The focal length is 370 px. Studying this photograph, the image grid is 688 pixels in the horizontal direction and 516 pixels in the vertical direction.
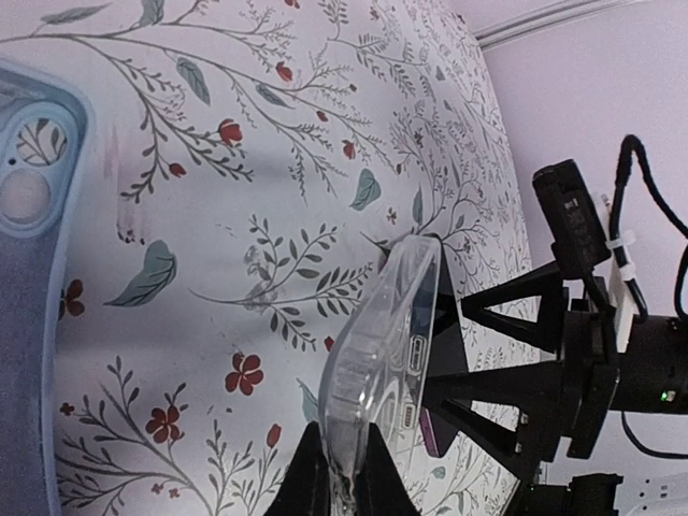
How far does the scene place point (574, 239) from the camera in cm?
14.3

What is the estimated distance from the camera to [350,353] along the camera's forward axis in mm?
82

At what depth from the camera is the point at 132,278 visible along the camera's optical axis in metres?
0.10

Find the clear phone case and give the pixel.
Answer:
[388,343]

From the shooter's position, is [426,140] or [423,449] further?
[426,140]

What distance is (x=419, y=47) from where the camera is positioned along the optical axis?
0.32 meters

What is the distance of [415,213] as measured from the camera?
0.24m

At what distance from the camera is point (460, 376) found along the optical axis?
0.17m

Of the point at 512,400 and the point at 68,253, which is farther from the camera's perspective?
the point at 512,400

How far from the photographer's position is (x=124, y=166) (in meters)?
0.10

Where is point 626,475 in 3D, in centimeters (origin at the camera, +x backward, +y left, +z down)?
(-45.3, -53.6, 41.9)

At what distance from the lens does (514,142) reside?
592 mm

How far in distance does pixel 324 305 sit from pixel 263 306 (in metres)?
0.03

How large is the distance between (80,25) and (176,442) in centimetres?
14.7

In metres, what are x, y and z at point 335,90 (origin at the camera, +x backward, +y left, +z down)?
(-0.196, 0.003, -0.093)

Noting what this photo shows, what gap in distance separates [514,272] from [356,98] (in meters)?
0.34

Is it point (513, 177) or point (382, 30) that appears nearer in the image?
point (382, 30)

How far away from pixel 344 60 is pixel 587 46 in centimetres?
58.2
